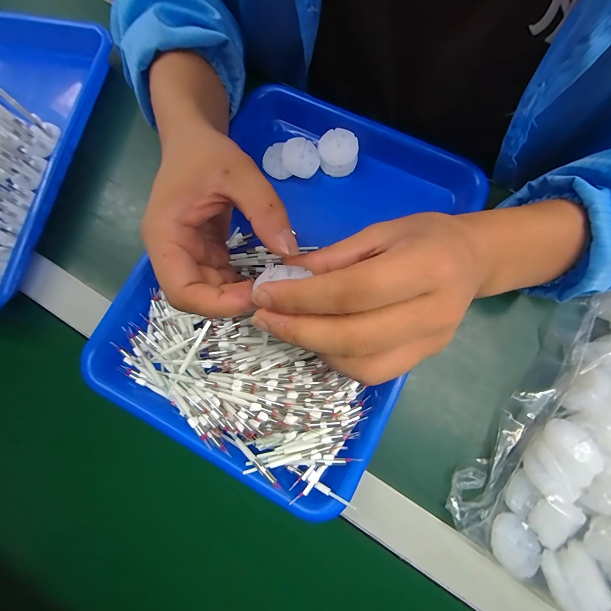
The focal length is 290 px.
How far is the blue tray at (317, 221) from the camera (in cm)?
26.1
